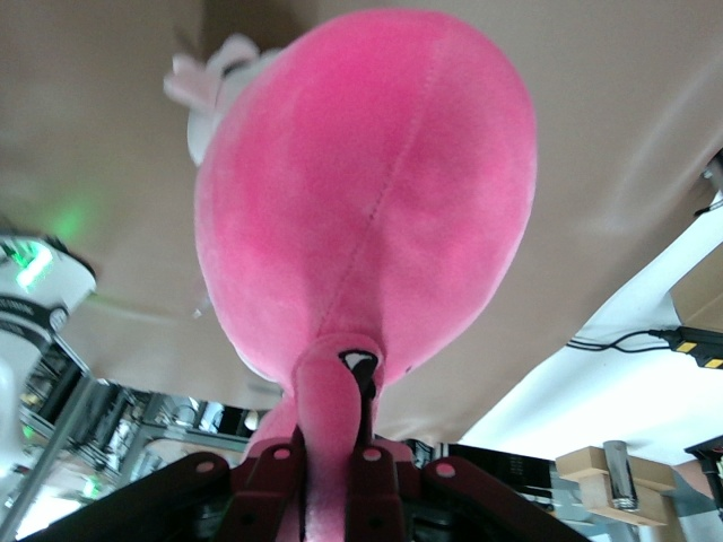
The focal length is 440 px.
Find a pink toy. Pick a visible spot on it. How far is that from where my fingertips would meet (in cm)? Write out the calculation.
Where the fingertips would meet: pixel (337, 441), depth ≈ 16.4 cm
Pink toy: pixel (365, 189), depth ≈ 14.5 cm
Forward = object depth - fingertip depth = 14.5 - 16.4 = -1.9 cm
Right of the fingertips ≈ 1.0 cm
Down from the fingertips ≈ -9.1 cm
Total distance = √(forward² + right² + down²) = √((-1.9)² + 1.0² + (-9.1)²) = 9.3 cm
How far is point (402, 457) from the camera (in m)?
0.128
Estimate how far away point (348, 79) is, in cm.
14.9
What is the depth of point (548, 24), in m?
0.407
